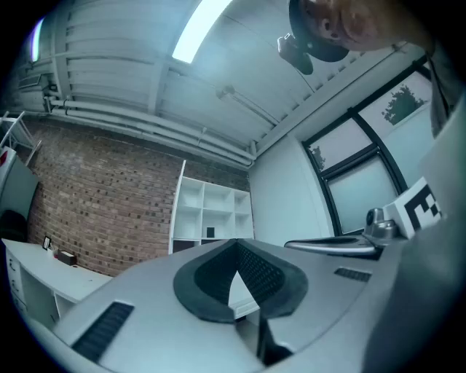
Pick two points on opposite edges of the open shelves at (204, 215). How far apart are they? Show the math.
True span ≈ 98.4 cm
Edge pixels: (174, 214), (252, 218)
Span in the image = sqrt((252 - 174)^2 + (218 - 214)^2) = 78 px
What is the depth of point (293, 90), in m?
1.10
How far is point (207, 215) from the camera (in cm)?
136.2
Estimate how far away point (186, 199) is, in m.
1.28
